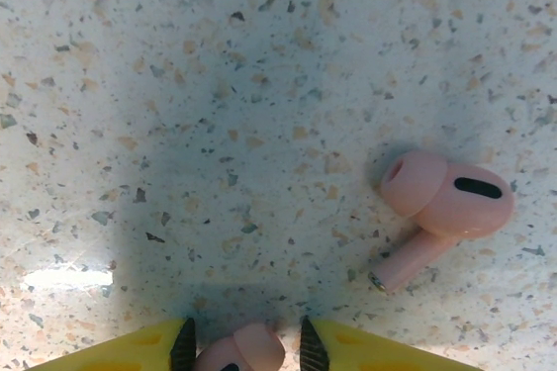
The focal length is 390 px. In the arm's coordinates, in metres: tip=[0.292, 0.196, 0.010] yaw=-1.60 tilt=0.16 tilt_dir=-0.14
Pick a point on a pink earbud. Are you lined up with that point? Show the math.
Pink earbud: at (459, 201)
Where the gripper would land: (247, 338)
Offset right in the picture: about 0.038 m
Offset up in the picture: about 0.038 m
Picture right, in the arm's axes = (cos(yaw), sin(yaw)) = (cos(-1.60), sin(-1.60)) = (-0.029, -1.000)
Picture up, in the arm's axes = (-sin(yaw), cos(yaw)) = (1.000, -0.029)
Move = offset right * picture right + offset up * picture up = 0.038 * (-0.029, -1.000) + 0.038 * (1.000, -0.029) = (0.037, -0.039) m
Goal = tip + move = (0.292, 0.196) + (0.037, -0.039) = (0.329, 0.157) m
Distance to move = sqrt(0.037^2 + (-0.039)^2) = 0.054 m
Lined up (within 0.02 m)? 0.054 >= 0.02, so no
